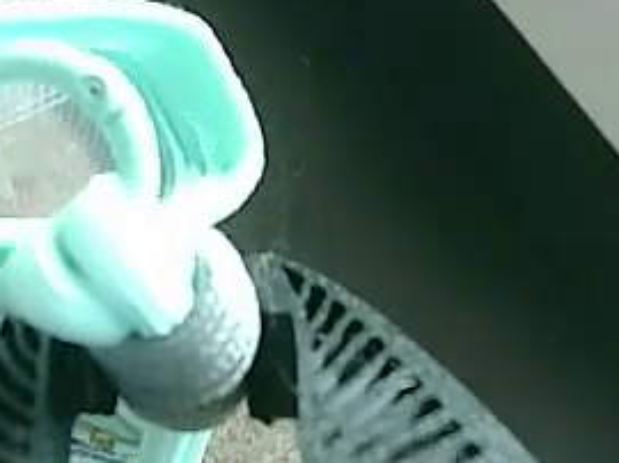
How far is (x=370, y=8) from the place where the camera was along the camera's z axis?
42.6 centimetres

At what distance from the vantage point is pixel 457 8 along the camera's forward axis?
1.472 feet

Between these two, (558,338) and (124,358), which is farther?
(558,338)

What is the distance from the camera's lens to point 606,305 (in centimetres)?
43.5

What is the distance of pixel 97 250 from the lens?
4.21 inches

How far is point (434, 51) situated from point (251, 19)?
85 mm

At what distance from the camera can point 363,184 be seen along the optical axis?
0.398 meters

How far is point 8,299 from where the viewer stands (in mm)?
110

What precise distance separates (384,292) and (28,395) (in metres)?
0.287

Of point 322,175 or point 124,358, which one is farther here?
point 322,175

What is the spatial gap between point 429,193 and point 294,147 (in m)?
0.060

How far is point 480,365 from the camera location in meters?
0.397

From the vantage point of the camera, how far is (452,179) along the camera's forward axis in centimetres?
41.8

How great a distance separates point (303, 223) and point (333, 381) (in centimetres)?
27.1

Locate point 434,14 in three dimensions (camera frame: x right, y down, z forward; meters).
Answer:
(0.054, -0.093, 0.441)

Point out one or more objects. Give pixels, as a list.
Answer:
- knotted mint-green cord [120, 262]

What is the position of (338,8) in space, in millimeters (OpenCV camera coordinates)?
(12, -92, 418)

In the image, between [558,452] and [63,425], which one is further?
[558,452]
